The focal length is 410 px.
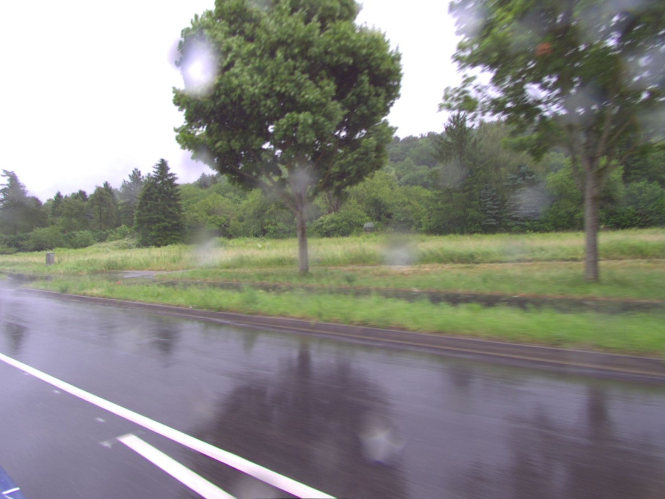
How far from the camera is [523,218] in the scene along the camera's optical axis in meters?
54.5

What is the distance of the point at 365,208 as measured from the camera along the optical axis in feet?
242

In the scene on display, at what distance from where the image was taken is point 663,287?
10.1m

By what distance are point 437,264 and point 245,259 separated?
11.2 m

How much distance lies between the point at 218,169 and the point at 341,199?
17.9 feet

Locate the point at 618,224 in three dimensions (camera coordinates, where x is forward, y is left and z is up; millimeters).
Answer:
(51466, -33727, 2839)

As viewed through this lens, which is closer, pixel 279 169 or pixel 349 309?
pixel 349 309

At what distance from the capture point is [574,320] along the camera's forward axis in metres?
6.58

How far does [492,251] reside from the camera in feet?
72.1

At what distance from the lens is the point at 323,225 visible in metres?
65.3

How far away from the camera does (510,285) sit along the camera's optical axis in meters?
12.1

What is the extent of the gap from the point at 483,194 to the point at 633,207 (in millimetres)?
16042

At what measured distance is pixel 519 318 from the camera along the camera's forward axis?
6.25 metres

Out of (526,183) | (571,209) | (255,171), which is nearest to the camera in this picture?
(255,171)

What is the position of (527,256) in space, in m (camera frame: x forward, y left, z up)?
(21.45, -9.71, -0.33)

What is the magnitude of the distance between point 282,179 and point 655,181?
170 ft

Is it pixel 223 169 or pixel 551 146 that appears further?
pixel 223 169

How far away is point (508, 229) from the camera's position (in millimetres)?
56544

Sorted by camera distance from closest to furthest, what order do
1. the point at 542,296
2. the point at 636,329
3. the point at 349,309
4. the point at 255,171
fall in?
the point at 636,329 < the point at 349,309 < the point at 542,296 < the point at 255,171

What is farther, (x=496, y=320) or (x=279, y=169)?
(x=279, y=169)

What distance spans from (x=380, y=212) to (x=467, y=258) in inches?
2152

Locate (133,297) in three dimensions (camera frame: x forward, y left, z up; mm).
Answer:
(11736, 5817, -1366)

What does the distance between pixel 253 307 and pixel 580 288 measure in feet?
25.1
